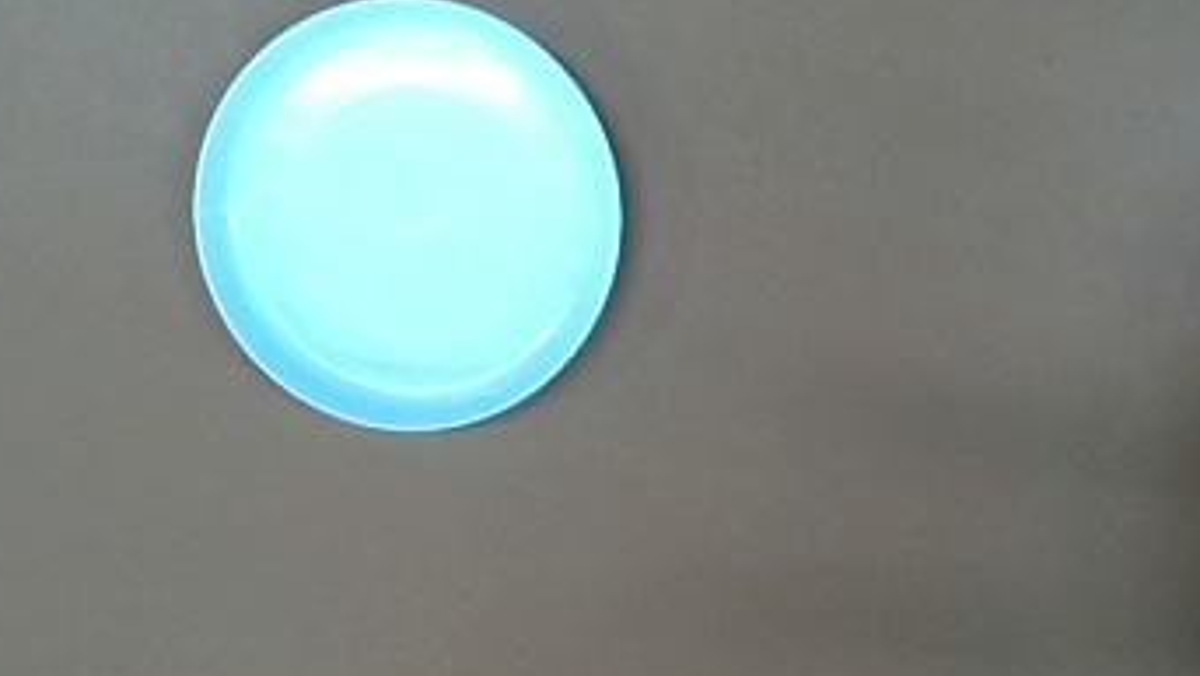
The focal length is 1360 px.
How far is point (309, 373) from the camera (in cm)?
60.9
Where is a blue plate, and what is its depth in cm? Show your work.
Pixel: (404, 204)
Opposite edges: (194, 213), (620, 213)
Size in the image = 620 - 194 = 426 px
Real size ≈ 18.6 cm
Distance = focal length * real size / size in the image = 1360 * 18.6 / 426 = 59.4 cm
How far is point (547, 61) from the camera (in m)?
0.574
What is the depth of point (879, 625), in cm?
64.0
